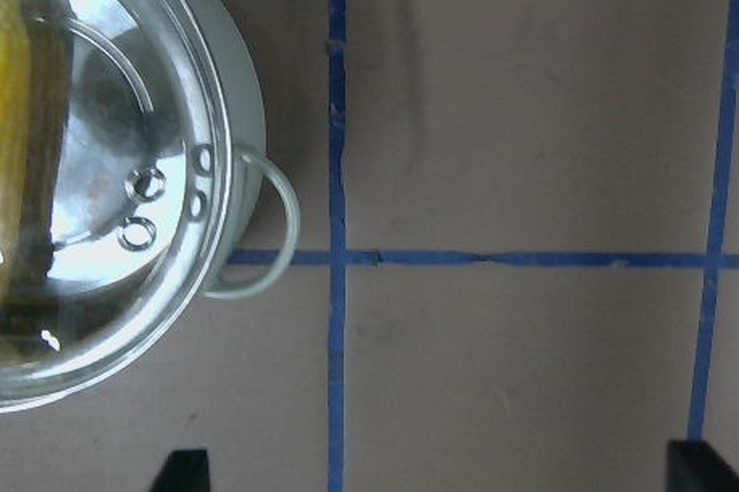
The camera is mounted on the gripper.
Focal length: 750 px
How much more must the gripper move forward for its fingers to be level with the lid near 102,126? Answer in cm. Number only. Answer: 24.0
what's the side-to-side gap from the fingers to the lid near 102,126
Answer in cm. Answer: left 15.9
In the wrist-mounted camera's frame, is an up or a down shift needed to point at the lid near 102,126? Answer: up
